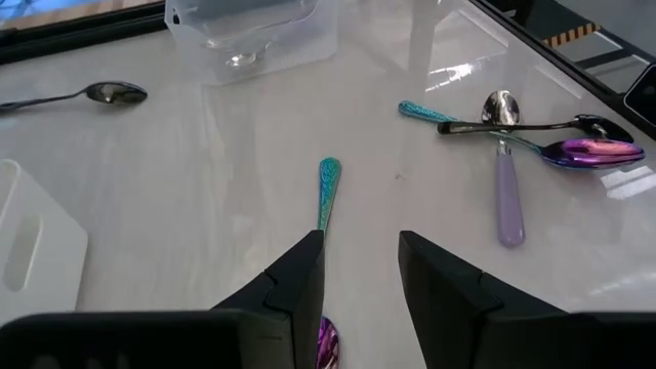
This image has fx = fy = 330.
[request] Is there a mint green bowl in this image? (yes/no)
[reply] No.
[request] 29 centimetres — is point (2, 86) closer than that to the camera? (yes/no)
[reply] No.
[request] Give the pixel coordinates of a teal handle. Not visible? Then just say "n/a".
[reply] (326, 189)
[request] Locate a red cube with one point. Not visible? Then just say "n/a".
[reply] n/a
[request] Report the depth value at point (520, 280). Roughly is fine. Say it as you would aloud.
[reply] Twenty-four centimetres.
